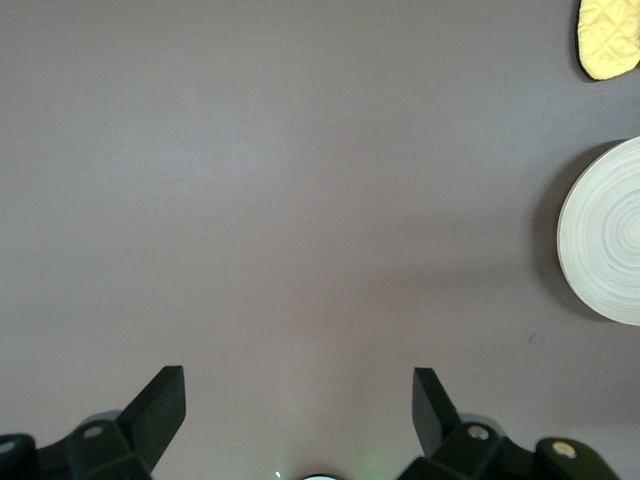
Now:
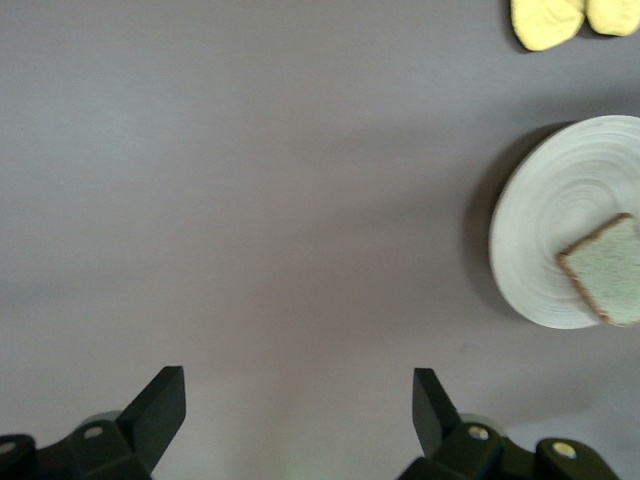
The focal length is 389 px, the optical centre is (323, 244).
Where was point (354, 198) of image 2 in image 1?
[439, 192]
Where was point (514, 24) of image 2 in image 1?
[581, 58]
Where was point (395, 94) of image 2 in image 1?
[478, 111]
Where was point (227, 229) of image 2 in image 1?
[337, 209]
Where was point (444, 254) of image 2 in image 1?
[514, 247]
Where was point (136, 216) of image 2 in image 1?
[272, 193]
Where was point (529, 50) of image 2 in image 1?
[594, 79]
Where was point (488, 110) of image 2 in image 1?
[557, 127]
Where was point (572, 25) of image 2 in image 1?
[632, 59]
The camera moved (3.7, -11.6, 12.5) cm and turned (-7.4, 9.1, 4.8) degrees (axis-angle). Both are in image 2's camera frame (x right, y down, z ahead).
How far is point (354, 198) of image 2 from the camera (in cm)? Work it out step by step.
In image 1: (439, 192)
Lens distortion: small
With the camera's turn undone = (439, 192) rotated by (7.4, -9.1, -4.8) degrees = (370, 135)
Disparity in y = 135 - 198 = -63 px
Pixels from centre = 135 - 244 = -109 px
Depth = (focal length * move down - pixels from centre * move ahead) / disparity = (389 * (-11.6) - (-109) * 12.5) / (-63) = (-4512.4 - (-1362.5)) / (-63) = -3149.9 / (-63) = 50.0 cm
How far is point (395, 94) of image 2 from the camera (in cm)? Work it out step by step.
In image 1: (478, 111)
Lens distortion: small
With the camera's turn undone = (478, 111) rotated by (7.4, -9.1, -4.8) degrees = (403, 50)
Disparity in y = 50 - 94 = -44 px
Pixels from centre = 50 - 244 = -194 px
Depth = (focal length * move down - pixels from centre * move ahead) / disparity = (389 * (-11.6) - (-194) * 12.5) / (-44) = (-4512.4 - (-2425)) / (-44) = -2087.4 / (-44) = 47.4 cm
